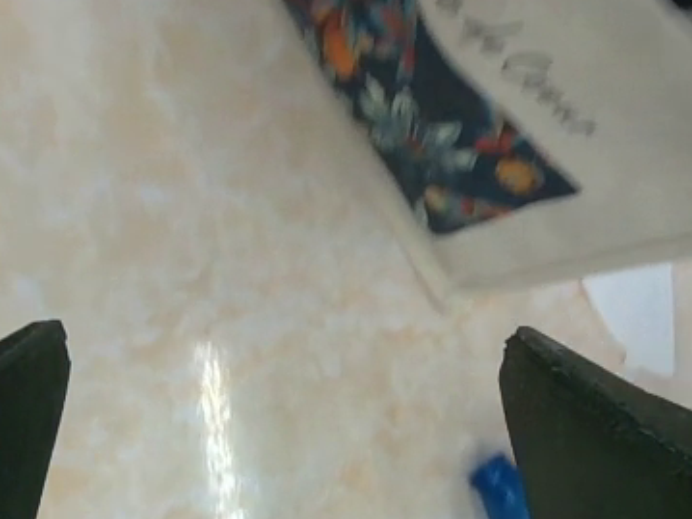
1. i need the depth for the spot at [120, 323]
0.404 m
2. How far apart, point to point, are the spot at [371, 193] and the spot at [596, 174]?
0.166 m
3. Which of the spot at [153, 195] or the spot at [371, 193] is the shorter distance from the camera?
the spot at [153, 195]
